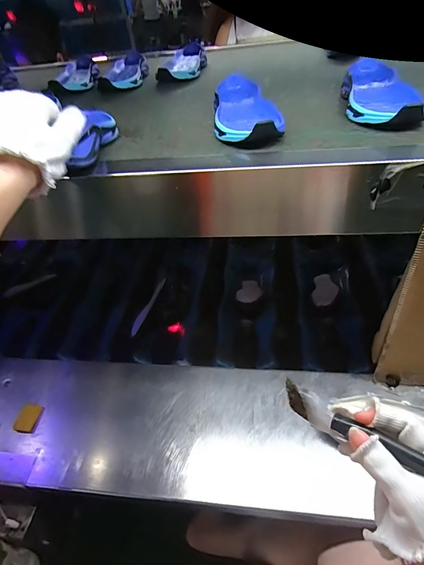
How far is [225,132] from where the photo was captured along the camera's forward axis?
439 mm

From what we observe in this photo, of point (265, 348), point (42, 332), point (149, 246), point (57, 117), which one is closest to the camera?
point (57, 117)

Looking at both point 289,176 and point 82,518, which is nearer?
point 289,176

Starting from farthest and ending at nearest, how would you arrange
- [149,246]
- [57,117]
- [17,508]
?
[149,246]
[17,508]
[57,117]

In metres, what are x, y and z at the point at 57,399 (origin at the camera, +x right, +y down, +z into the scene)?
(-0.311, 0.235, 0.672)

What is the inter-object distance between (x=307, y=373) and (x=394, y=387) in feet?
0.512

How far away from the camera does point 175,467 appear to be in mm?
556

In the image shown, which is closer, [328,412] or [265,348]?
[328,412]

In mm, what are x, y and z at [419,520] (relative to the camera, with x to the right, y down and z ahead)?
(149, 172, 241)

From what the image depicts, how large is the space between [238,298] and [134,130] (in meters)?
0.397

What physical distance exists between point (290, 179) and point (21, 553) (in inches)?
31.46

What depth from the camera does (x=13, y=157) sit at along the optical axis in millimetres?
302

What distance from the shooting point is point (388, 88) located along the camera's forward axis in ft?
1.577

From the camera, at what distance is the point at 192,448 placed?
577 millimetres

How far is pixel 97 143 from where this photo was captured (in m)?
0.443

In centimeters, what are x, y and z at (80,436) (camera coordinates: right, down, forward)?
(-24.3, 28.4, 61.9)

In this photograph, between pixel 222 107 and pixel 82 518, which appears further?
pixel 82 518

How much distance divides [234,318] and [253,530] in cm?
44.2

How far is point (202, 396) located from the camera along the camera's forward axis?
2.112 feet

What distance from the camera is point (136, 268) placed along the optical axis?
1.018 meters

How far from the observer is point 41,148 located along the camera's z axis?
319 millimetres

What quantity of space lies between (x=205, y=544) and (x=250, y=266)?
675 mm

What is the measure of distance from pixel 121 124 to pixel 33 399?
548 millimetres
